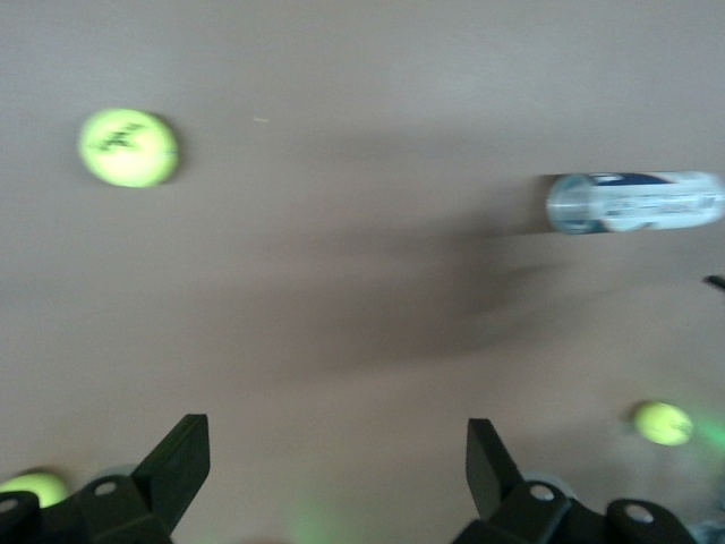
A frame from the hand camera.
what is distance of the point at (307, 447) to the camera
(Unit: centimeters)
59.8

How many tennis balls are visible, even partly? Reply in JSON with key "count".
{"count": 3}

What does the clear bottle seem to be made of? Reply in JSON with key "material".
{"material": "plastic"}

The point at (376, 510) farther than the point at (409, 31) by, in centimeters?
22.1

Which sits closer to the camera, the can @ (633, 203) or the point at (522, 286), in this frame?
can @ (633, 203)

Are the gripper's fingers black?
Yes, they're black.

